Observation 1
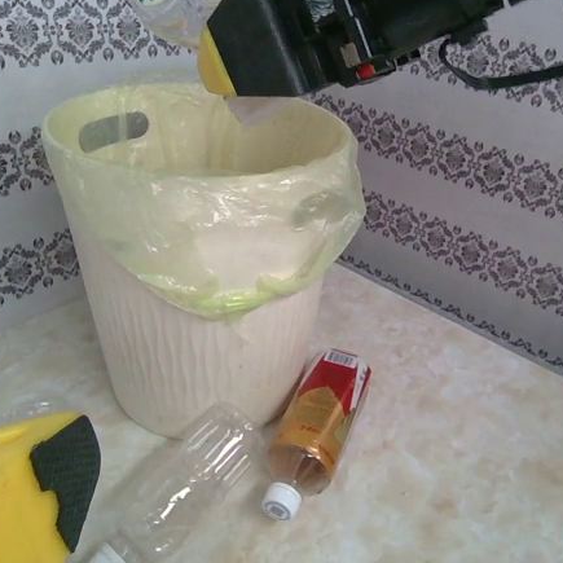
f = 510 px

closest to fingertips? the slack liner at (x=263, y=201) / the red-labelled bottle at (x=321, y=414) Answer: the slack liner
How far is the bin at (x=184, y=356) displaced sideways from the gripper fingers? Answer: left: 14.2 centimetres
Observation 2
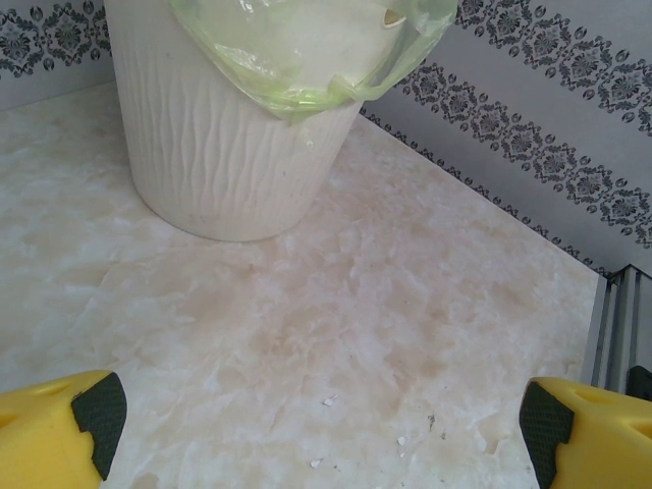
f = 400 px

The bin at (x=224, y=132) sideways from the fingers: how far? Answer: left: 7.6 centimetres
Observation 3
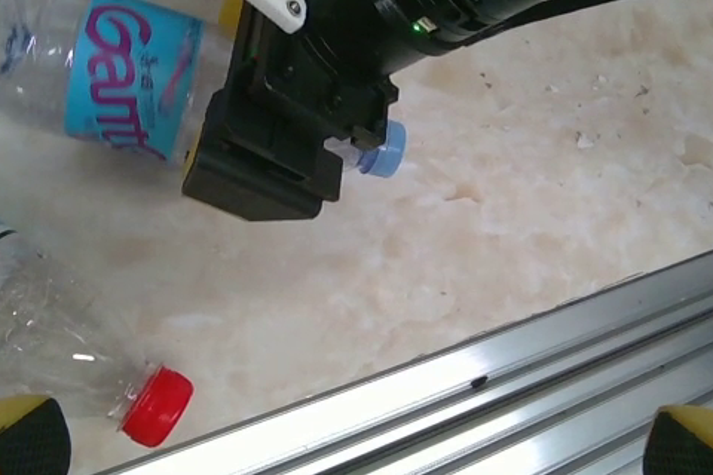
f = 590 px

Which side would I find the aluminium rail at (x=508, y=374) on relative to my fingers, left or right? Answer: right
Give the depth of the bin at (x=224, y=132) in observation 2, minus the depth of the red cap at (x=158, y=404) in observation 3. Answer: 6.4 centimetres
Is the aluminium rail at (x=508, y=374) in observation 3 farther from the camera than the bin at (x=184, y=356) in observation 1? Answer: no
